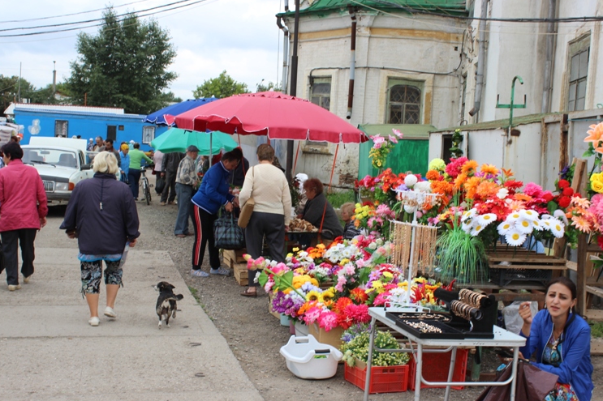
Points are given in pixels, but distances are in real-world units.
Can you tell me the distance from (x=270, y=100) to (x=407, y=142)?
989 cm

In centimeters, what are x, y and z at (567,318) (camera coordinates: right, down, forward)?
(174, 78, 431)

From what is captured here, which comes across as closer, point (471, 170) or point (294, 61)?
point (471, 170)

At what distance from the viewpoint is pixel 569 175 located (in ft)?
20.4

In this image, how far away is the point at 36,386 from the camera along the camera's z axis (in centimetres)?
504

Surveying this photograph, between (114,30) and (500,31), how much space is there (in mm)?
38185

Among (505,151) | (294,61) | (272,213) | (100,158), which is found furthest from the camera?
(294,61)

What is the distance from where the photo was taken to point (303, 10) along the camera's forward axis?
20.4 meters

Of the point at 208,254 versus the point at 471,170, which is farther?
the point at 208,254

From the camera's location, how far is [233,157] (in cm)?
936

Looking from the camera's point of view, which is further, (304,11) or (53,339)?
(304,11)

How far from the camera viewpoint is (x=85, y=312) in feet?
24.3

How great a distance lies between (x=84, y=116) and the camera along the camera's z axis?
106 feet

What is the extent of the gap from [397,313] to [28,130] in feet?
103

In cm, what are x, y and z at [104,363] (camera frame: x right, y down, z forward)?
(-170, 141, 568)

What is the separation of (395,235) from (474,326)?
178 centimetres

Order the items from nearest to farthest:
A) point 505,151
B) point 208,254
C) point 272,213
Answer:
point 272,213 < point 505,151 < point 208,254

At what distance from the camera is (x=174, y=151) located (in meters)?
15.3

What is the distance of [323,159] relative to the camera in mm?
21056

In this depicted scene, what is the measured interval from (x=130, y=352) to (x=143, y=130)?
29.2 meters

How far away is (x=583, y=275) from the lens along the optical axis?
19.3 feet

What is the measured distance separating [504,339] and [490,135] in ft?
23.5

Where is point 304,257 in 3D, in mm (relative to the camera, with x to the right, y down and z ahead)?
(37, 647, 7503)
